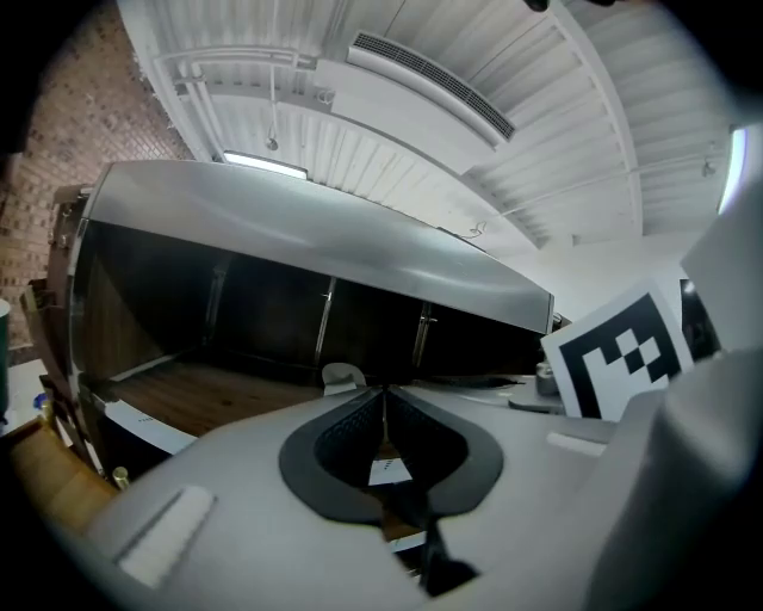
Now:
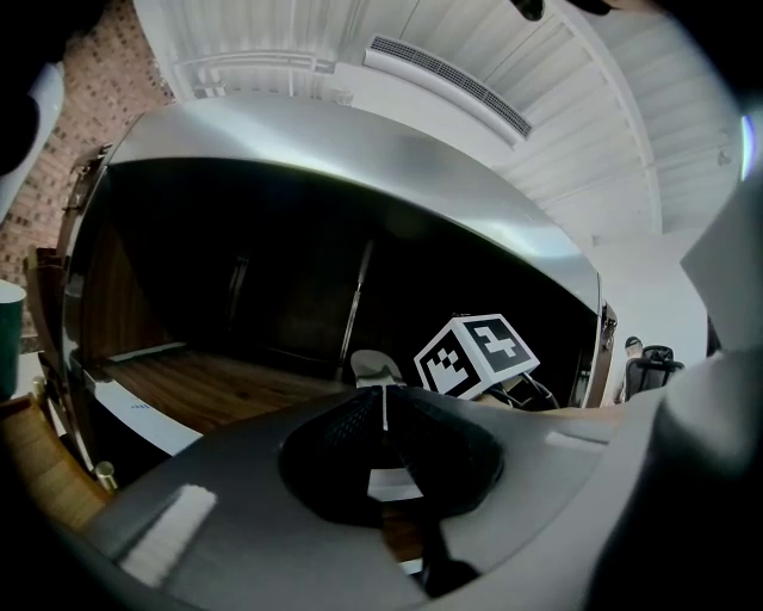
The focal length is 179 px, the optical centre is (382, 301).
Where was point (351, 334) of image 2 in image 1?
[323, 339]
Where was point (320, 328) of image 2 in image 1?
[294, 336]
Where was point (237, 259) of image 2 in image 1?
[215, 272]
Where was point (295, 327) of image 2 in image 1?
[271, 335]
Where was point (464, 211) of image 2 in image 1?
[378, 273]
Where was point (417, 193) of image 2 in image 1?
[335, 265]
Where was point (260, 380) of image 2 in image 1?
[240, 388]
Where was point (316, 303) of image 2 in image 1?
[290, 313]
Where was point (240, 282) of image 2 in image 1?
[218, 294]
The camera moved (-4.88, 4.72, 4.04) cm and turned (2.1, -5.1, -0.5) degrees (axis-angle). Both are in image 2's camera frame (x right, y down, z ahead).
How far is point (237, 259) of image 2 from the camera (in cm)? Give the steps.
In image 1: (215, 272)
Lens distortion: too large to triangulate
Estimated depth: about 43.8 cm
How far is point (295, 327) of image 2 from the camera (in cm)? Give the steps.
In image 1: (271, 335)
Lens distortion: too large to triangulate
Estimated depth: about 48.2 cm
